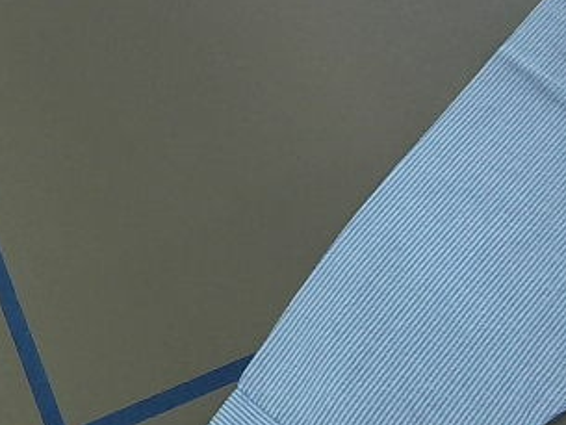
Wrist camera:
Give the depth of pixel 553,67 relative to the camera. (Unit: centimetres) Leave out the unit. 51.1
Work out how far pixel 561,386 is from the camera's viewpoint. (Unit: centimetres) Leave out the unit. 45.4
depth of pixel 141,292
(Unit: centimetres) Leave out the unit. 45.7
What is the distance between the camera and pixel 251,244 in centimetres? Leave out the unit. 46.9
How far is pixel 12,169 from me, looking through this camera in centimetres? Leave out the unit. 47.4
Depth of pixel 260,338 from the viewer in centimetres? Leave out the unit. 45.4
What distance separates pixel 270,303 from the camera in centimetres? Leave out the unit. 46.0
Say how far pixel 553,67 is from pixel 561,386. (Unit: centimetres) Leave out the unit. 17.9
